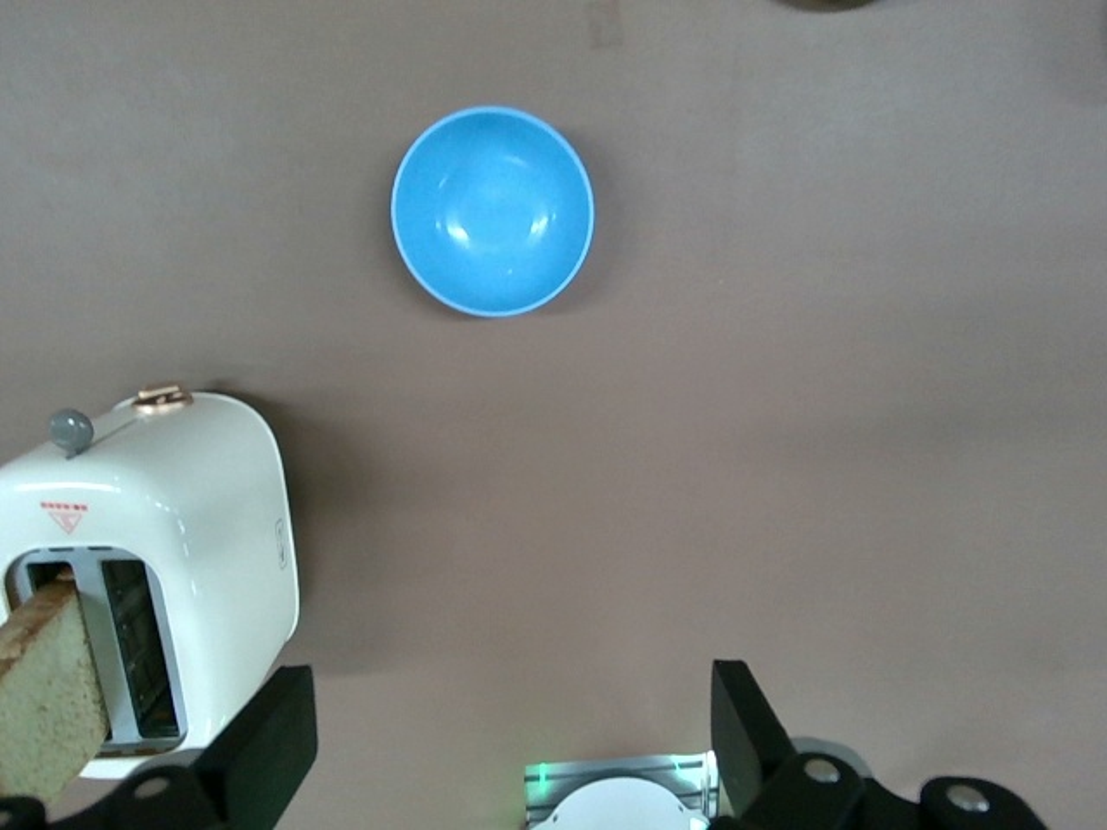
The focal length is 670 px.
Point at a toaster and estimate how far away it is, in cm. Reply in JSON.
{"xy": [156, 497], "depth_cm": 38.4}
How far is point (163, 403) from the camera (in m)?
0.477
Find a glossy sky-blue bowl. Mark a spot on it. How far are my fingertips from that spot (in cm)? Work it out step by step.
Where the fingertips would meet: at (516, 675), depth ≈ 16.4 cm
Glossy sky-blue bowl: at (493, 208), depth ≈ 48.6 cm
Forward = object depth - fingertip depth = 48.6 - 16.4 = 32.2 cm
Right of the fingertips ≈ -3.7 cm
Down from the fingertips ≈ -21.8 cm
Straight-line distance = √(forward² + right² + down²) = √(32.2² + (-3.7)² + (-21.8)²) = 39.1 cm
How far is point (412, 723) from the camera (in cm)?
62.7
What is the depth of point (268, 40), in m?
0.457
